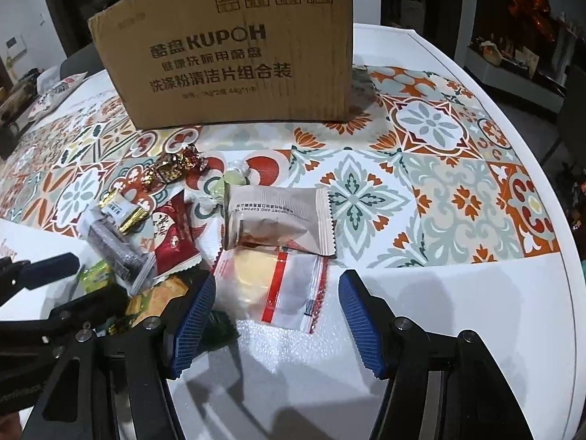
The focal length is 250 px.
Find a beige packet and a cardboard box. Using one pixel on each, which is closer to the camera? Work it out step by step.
Beige packet: pixel (260, 215), depth ~ 13.1 cm
Cardboard box: pixel (249, 38), depth ~ 15.4 cm
Depths: 13.1 < 15.4
Closer to the camera: beige packet
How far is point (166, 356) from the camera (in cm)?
6.4
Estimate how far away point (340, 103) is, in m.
0.19
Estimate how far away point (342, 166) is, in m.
0.18
